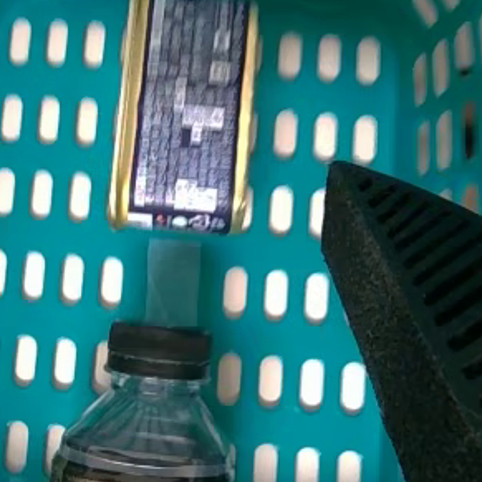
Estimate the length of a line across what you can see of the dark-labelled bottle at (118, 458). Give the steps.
Real size: about 6.2 cm
Edge pixels: (55, 454), (230, 467)
Size in pixels = sqrt((230 - 55)^2 + (467 - 454)^2) = 175 px
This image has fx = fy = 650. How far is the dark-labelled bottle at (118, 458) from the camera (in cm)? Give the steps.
Distance = focal length * real size / size in pixels = 650 * 6.2 / 175 = 23.0 cm
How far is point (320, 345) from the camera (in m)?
0.28
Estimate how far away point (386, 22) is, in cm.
29.6
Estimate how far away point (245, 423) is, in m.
0.28
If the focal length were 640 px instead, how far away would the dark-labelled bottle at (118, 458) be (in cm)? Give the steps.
Distance = focal length * real size / size in pixels = 640 * 6.2 / 175 = 22.7 cm
